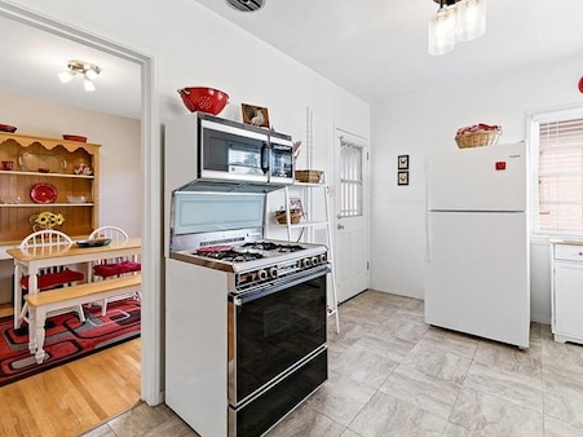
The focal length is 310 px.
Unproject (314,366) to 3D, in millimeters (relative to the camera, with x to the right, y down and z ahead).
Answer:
(153, 939, 2056)

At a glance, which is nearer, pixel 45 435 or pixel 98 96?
pixel 45 435

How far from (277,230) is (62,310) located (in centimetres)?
224

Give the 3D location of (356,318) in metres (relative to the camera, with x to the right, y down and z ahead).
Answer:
(0.69, 1.04, 3.34)

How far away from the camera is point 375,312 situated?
3516 mm

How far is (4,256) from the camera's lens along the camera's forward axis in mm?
3622

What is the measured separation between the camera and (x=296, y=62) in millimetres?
2953

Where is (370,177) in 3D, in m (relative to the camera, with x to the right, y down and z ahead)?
(1.10, -0.58, 4.24)

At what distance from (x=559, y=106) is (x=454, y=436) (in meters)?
3.10

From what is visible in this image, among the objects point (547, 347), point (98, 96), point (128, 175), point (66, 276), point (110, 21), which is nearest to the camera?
point (110, 21)

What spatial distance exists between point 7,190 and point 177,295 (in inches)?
143

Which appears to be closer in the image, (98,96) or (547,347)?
(547,347)

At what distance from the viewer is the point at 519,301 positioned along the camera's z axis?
2.59 metres

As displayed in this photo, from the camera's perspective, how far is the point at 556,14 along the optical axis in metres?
2.13

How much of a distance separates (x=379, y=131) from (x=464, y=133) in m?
1.45

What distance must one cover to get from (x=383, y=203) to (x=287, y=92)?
6.79 ft

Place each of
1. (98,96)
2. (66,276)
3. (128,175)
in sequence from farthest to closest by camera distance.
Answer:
1. (128,175)
2. (98,96)
3. (66,276)

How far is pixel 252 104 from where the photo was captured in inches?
100

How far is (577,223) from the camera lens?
3.02 meters

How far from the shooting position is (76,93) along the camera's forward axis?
148 inches

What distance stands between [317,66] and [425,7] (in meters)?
1.22

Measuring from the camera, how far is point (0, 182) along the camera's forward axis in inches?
151

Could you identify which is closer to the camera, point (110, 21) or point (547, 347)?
point (110, 21)
